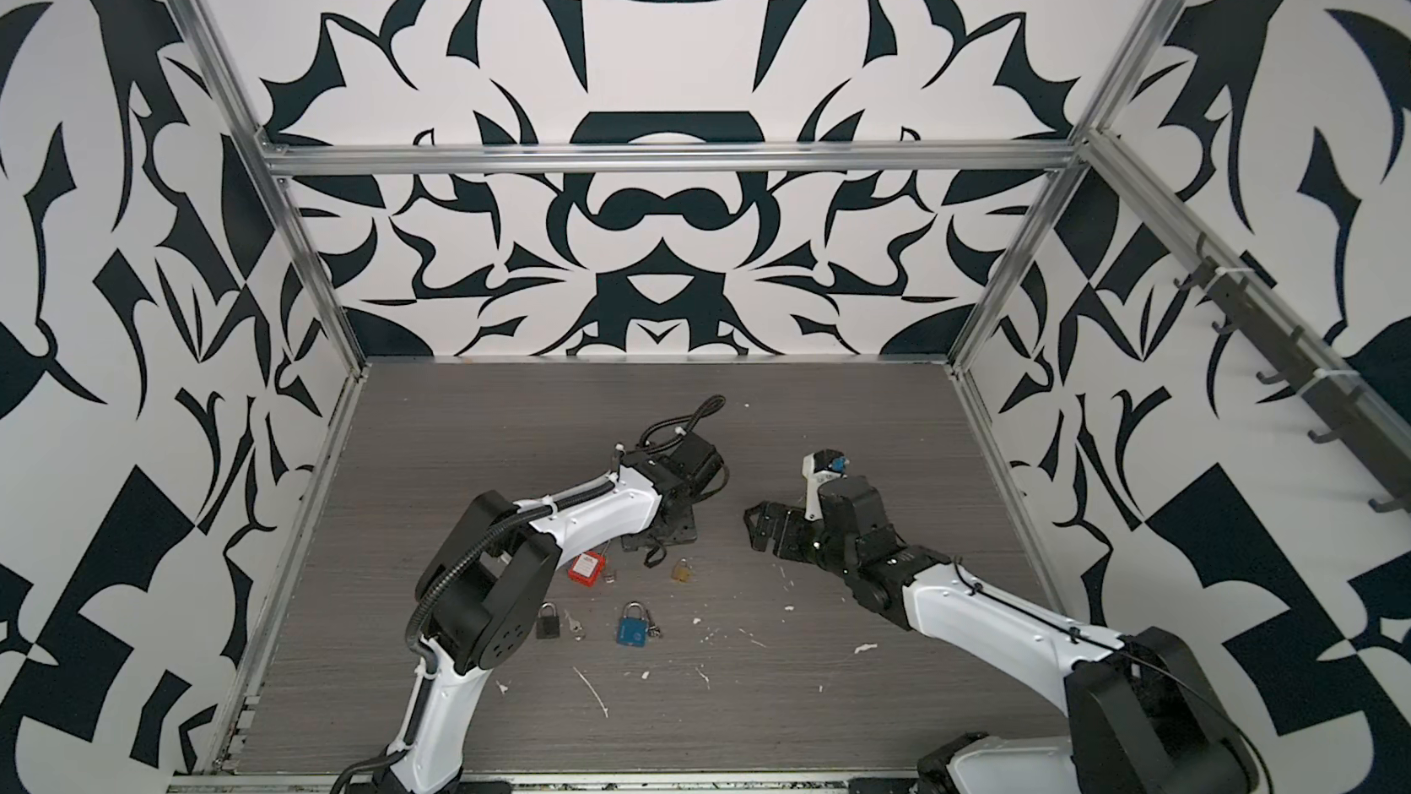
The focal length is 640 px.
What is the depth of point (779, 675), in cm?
86.6
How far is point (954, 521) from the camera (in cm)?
102.1
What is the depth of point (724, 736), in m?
0.819
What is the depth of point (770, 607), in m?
0.929
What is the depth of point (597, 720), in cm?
83.5
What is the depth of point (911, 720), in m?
0.830
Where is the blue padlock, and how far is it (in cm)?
(633, 628), 90.5 cm
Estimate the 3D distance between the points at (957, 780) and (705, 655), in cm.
33.1
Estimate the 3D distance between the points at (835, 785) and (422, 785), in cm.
49.2
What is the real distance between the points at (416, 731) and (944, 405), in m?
1.066
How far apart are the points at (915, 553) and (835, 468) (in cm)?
16.5
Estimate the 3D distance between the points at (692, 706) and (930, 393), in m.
0.775
